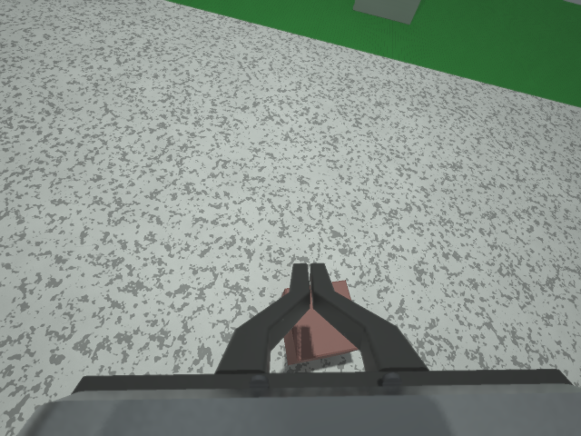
**Question:** Depth check: is the block at column 316, row 334 in front of point column 88, row 84 from the camera's point of view? Answer in JSON.
**Answer:** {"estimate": true}

**Question:** From where this photo was taken, how far away is point column 130, row 34? Answer in cm. Answer in JSON.
**Answer:** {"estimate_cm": 44}

**Question:** At what distance from the camera does point column 2, row 251 appear? Answer in cm. Answer in JSON.
**Answer:** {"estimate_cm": 24}

**Question:** For point column 168, row 305 and point column 56, row 96, which is farther from the camera? Answer in JSON.
**Answer:** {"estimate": "point column 56, row 96"}

**Question:** Point column 56, row 96 and the block at column 316, row 334: distance? Answer in cm. Answer in JSON.
**Answer:** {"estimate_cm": 43}

